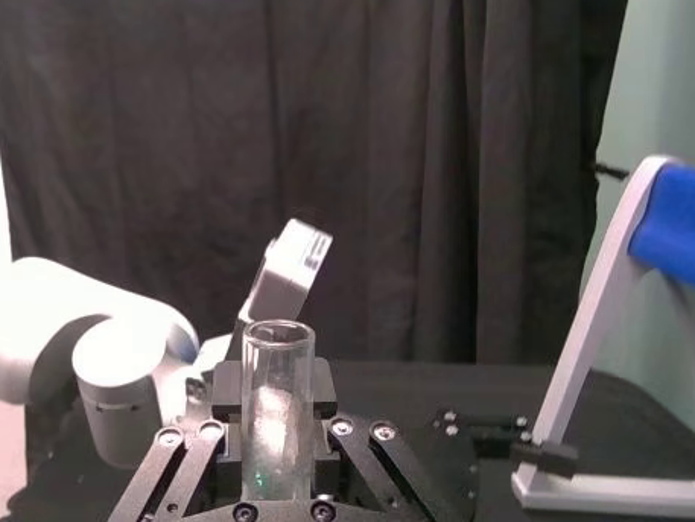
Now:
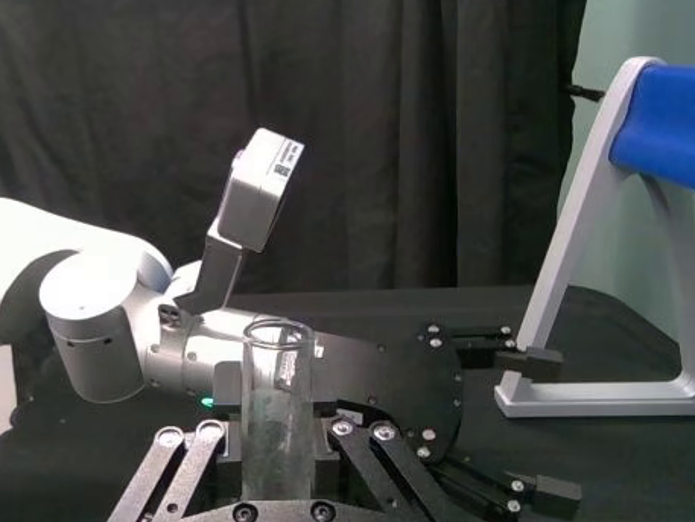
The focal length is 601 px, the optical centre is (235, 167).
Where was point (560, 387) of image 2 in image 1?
[578, 480]
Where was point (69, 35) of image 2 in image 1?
[104, 90]
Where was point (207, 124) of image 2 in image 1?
[233, 182]
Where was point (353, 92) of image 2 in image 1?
[378, 159]
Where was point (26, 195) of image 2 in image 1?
[52, 243]
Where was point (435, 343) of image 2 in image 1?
[451, 430]
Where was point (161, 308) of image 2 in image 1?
[189, 380]
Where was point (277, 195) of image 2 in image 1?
[306, 287]
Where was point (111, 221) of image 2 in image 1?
[133, 272]
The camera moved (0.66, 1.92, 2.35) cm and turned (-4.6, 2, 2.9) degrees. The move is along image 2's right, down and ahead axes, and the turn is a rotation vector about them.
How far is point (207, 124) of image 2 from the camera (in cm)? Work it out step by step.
In image 1: (233, 182)
Lens distortion: small
With the camera's turn undone = (233, 182) rotated by (4.6, -2, -2.9) degrees = (212, 134)
Shift in y = 134 - 124 = 10 px
Pixels from centre = 134 - 167 = -33 px
Depth = (focal length · move down - pixels from centre · move ahead) / shift = (601 · 1.92 - (-33) · 2.35) / 10 = (1153.92 - (-77.55)) / 10 = 1231.47 / 10 = 123.1 cm
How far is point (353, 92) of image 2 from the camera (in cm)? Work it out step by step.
In image 1: (378, 159)
Lens distortion: small
With the camera's turn undone = (378, 159) rotated by (4.6, -2, -2.9) degrees = (355, 104)
Shift in y = 104 - 92 = 12 px
Pixels from centre = 104 - 167 = -63 px
Depth = (focal length · move down - pixels from centre · move ahead) / shift = (601 · 1.92 - (-63) · 2.35) / 12 = (1153.92 - (-148.05)) / 12 = 1301.97 / 12 = 108.5 cm
